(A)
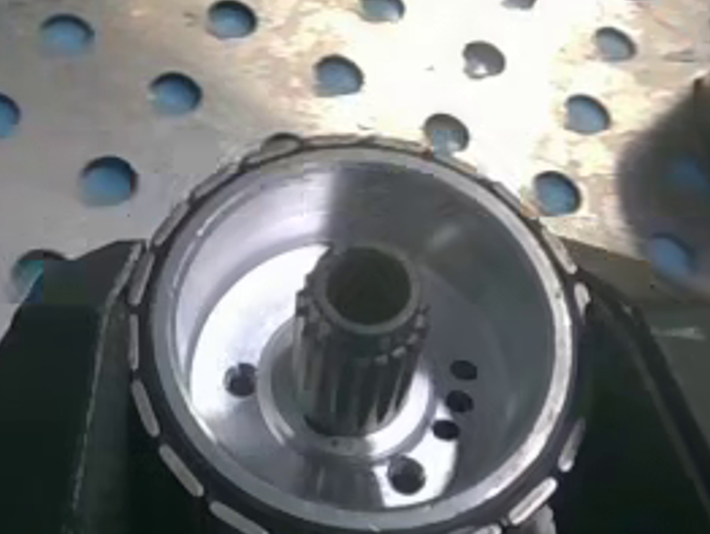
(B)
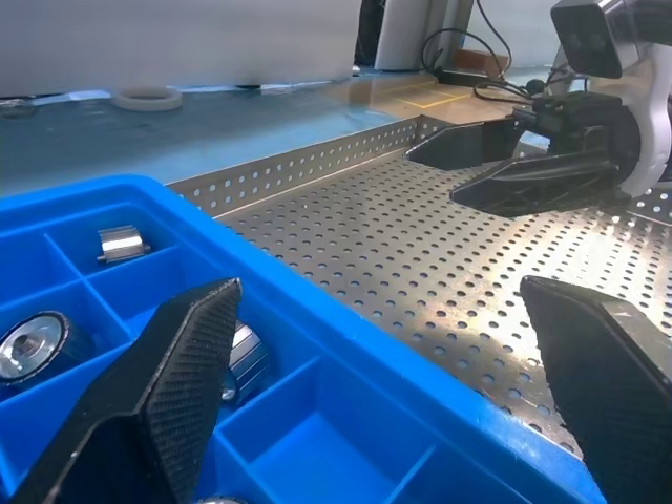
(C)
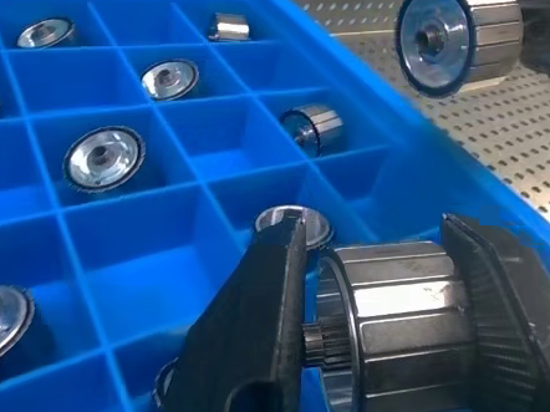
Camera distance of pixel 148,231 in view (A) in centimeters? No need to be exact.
12
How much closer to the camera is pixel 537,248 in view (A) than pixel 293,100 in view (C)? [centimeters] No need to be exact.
17
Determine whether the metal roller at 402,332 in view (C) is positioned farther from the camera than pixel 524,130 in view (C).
No.
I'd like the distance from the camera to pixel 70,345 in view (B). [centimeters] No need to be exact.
17
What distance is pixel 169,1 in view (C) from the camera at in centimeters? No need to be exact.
31
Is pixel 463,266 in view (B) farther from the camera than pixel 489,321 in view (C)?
Yes.
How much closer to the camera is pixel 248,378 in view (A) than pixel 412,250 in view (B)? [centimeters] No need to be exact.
24
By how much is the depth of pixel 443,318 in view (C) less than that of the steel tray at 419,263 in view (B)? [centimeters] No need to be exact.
24
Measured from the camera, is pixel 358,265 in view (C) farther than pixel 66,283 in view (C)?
No.
